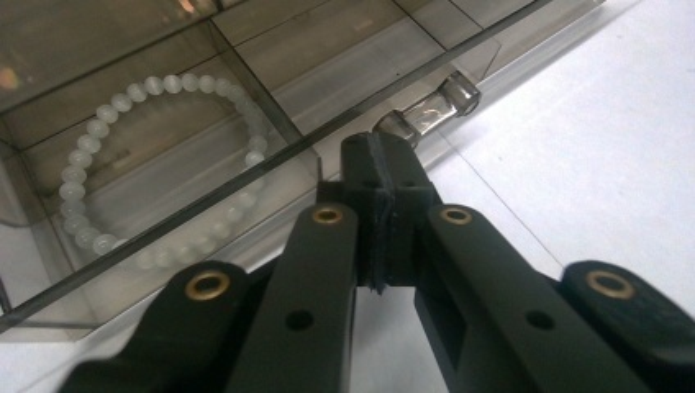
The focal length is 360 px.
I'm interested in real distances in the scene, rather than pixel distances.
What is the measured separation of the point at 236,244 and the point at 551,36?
146 mm

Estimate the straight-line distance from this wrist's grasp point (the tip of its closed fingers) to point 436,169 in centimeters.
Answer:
2.8

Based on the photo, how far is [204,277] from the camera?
0.065 meters

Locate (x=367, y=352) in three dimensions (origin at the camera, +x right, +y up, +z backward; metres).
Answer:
(0.006, -0.043, -0.097)

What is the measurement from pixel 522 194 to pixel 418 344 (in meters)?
0.060

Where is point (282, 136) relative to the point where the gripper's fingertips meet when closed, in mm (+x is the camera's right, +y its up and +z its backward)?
(-27, 16, -15)

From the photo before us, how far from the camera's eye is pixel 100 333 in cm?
8.8

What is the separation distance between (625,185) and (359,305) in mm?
99

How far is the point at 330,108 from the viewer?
126mm

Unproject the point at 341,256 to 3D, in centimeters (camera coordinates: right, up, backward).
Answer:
(-0.1, -1.1, -6.8)

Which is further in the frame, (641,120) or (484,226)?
(641,120)

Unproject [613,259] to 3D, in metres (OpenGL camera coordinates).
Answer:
(0.083, -0.020, -0.110)

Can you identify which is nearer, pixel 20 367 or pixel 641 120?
pixel 20 367

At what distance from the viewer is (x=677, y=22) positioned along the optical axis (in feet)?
0.487

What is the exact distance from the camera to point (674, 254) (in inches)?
4.37

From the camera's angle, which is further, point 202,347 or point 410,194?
point 410,194

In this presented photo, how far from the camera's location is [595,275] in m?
0.064

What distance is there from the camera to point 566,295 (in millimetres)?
63

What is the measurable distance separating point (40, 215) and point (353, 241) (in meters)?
0.091

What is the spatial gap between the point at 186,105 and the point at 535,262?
0.126 meters

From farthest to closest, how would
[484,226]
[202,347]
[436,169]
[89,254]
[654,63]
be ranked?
[654,63]
[436,169]
[89,254]
[484,226]
[202,347]

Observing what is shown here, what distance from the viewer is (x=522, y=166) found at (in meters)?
0.121

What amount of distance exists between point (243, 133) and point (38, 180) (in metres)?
0.061

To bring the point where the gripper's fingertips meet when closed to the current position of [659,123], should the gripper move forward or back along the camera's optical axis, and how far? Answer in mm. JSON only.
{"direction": "forward", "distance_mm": 22}

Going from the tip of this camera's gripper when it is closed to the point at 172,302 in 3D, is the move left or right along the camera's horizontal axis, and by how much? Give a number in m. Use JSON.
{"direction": "left", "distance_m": 0.034}

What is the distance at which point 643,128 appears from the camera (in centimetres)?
12.8

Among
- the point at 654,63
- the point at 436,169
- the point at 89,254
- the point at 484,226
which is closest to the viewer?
the point at 484,226
